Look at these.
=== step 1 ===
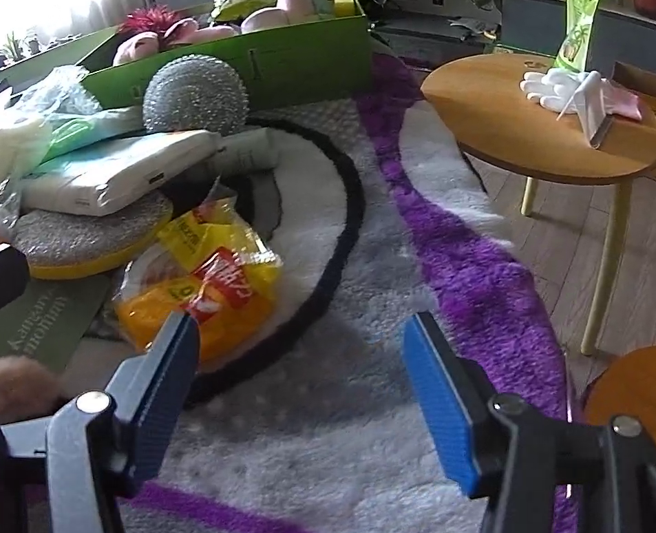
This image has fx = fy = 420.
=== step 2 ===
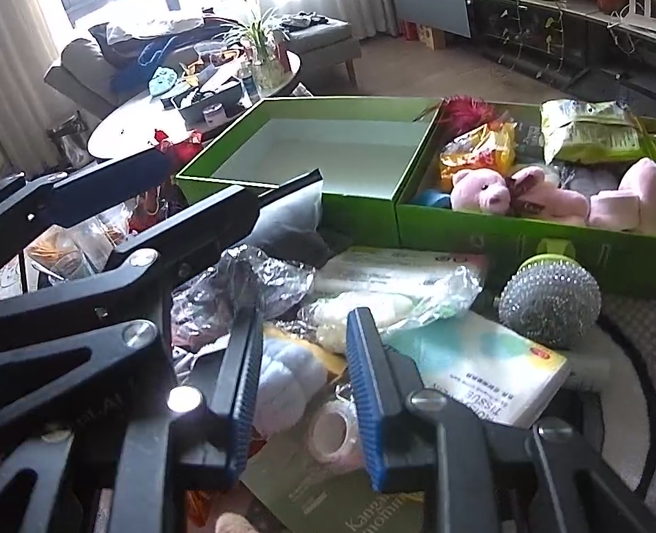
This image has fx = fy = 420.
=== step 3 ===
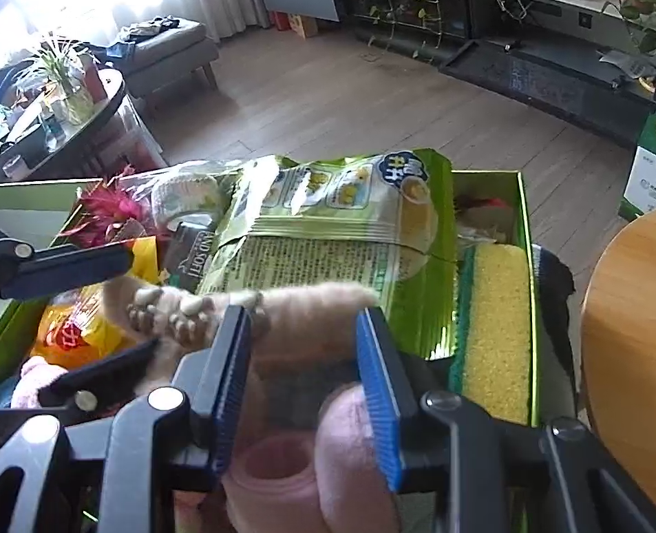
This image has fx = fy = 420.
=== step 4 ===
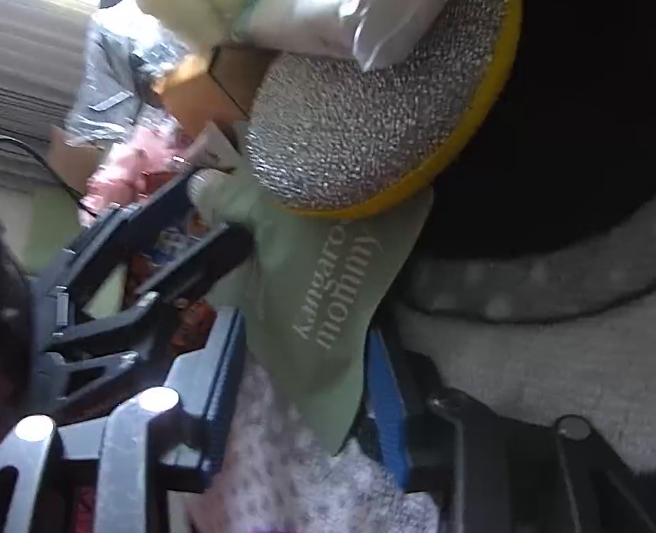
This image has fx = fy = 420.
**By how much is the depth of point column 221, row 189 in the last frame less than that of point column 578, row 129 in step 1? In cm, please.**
27.2 centimetres

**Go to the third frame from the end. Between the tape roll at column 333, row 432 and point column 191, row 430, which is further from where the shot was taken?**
the tape roll at column 333, row 432

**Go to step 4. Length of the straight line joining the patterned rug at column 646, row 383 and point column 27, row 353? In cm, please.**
21.5 centimetres

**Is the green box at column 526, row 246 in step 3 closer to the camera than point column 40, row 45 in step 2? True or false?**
true

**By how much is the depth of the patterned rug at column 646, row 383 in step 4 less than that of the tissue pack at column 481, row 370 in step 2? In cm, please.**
19.0 centimetres

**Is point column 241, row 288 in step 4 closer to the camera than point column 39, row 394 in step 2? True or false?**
false

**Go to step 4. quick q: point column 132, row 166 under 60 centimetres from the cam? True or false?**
true

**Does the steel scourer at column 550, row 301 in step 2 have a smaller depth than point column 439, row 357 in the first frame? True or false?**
false

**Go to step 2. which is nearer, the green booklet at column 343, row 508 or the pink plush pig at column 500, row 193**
the green booklet

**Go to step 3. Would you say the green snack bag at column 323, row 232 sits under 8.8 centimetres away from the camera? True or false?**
false

